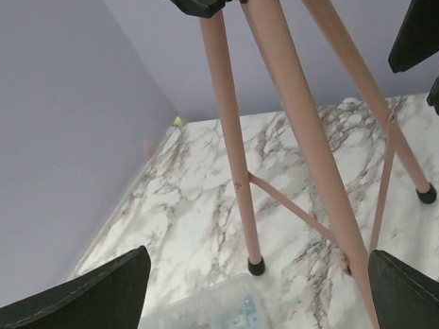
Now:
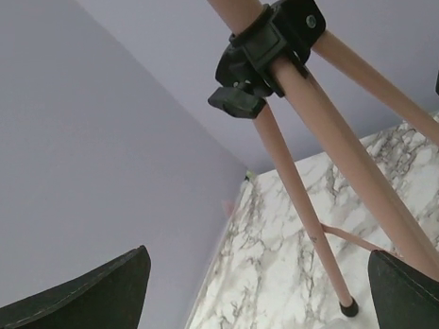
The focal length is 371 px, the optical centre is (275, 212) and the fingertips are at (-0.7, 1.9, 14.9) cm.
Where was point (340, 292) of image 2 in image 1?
[251, 249]
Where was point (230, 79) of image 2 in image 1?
out of view
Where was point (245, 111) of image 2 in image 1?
[200, 6]
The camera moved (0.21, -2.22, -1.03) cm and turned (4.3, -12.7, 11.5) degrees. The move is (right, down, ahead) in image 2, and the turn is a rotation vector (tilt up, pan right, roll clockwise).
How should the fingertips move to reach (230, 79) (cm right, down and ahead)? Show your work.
Same point in image 1: out of view, so can't triangulate
Depth ~ 19.0 cm
Right of the camera = (x - centre x) * depth / focal length = (230 - 275) * 19.0 / 371 = -2.3 cm
Down from the camera = (y - centre y) * depth / focal length = (79 - 212) * 19.0 / 371 = -6.8 cm
Offset = (right, down, depth) - fingertips = (-2.3, -6.8, 19.0) - (-0.7, 1.9, 14.9) = (-1.6, -8.7, 4.1) cm
Between the fingers? no
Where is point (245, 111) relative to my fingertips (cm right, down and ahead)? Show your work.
Same point in image 1: (200, 6)
Lens distortion: small
With the camera's turn undone = (200, 6) rotated by (-4.3, 12.7, -11.5) degrees = (250, 56)
Disparity in y = 56 - 111 = -55 px
Pixels from centre = 56 - 212 = -156 px
Depth = (focal length * move down - pixels from centre * move ahead) / disparity = (371 * (-2.22) - (-156) * (-1.03)) / (-55) = (-823.62 - 160.68) / (-55) = -984.3 / (-55) = 17.9 cm
Right of the camera = (x - centre x) * depth / focal length = (245 - 275) * 17.9 / 371 = -1.4 cm
Down from the camera = (y - centre y) * depth / focal length = (111 - 212) * 17.9 / 371 = -4.9 cm
Offset = (right, down, depth) - fingertips = (-1.4, -4.9, 17.9) - (-0.7, 1.9, 14.9) = (-0.7, -6.8, 3.0) cm
Between the fingers? no
